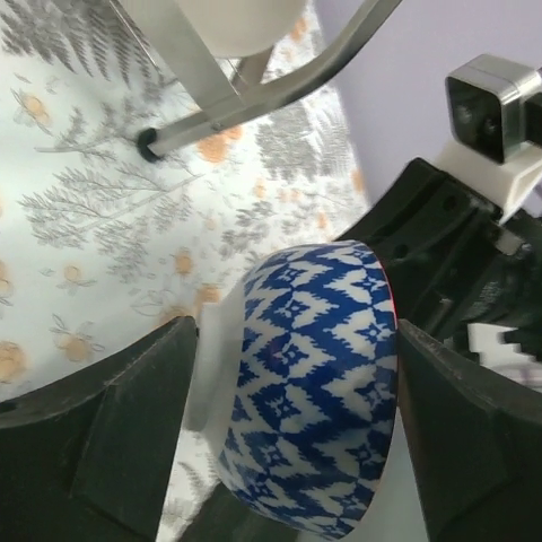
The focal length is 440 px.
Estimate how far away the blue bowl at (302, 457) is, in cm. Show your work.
Physical size ≈ 4.9 cm
Edges: (239, 376), (395, 397)
Size in the image = √((395 − 239)² + (397 − 376)²) = 157 px
Distance from the camera = focal length × physical size ÷ size in the image = 440 × 4.9 ÷ 157 = 13.7 cm
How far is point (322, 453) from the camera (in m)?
0.130
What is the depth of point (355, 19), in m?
0.217
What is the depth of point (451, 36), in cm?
62.4
